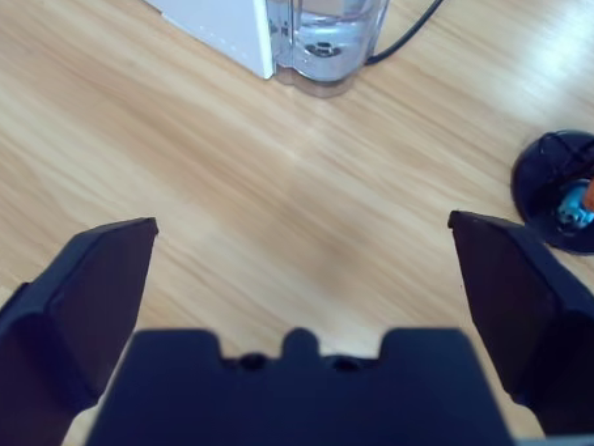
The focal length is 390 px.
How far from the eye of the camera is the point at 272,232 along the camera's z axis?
1.078 feet

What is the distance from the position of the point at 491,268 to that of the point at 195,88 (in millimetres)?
331

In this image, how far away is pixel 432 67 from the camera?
366 mm

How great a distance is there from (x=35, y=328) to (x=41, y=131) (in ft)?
1.150

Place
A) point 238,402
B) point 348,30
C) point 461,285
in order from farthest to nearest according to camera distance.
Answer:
point 461,285, point 348,30, point 238,402

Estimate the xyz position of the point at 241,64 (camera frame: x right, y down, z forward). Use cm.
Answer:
(-5.1, -14.5, 36.4)

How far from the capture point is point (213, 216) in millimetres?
332

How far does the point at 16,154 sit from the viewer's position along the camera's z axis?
34.9 cm

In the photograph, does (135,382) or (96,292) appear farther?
(96,292)

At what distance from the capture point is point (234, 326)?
309 mm

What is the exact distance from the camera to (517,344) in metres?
0.084

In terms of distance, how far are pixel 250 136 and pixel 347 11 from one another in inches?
5.13

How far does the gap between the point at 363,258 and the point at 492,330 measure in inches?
8.93

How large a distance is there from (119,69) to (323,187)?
22.0 cm

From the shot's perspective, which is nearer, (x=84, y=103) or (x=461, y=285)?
(x=461, y=285)

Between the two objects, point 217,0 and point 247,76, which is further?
point 247,76

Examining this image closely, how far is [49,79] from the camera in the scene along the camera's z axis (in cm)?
36.8

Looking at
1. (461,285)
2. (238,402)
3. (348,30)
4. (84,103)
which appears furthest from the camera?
(84,103)

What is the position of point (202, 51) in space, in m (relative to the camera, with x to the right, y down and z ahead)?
(-0.089, -0.161, 0.373)

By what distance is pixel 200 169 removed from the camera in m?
0.344

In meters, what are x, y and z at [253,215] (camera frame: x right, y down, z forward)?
(-0.037, -0.007, 0.332)

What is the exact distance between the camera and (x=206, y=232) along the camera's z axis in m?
0.329

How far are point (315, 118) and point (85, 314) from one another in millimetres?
301
